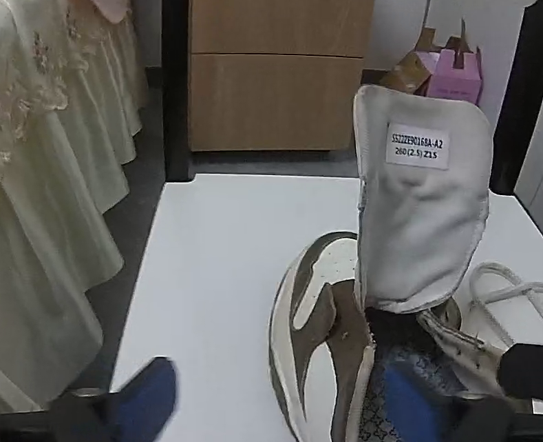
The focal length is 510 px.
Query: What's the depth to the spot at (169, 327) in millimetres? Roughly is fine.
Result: 324 mm
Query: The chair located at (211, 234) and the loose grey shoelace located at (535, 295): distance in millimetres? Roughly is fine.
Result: 258 mm
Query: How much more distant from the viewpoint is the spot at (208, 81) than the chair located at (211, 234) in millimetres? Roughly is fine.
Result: 632 mm
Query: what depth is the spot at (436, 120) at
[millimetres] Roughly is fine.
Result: 232 mm
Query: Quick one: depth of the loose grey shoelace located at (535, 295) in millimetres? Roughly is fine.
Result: 360 mm
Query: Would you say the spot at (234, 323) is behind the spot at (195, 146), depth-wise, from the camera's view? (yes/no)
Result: no
